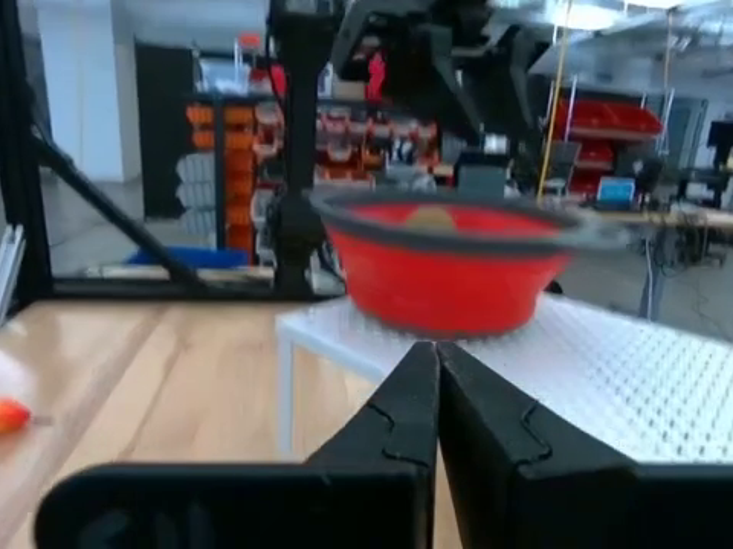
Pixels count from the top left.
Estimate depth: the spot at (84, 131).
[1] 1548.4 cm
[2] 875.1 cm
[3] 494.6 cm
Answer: 3
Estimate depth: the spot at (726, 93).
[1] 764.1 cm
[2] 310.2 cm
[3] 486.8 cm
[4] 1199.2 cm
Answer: 3
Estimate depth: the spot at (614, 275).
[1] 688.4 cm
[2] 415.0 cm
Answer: 2
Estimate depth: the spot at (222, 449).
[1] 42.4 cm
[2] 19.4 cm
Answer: 1
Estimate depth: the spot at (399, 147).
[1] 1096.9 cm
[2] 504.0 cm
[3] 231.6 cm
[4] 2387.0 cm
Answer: 3
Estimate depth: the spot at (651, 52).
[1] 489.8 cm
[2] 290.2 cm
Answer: 1
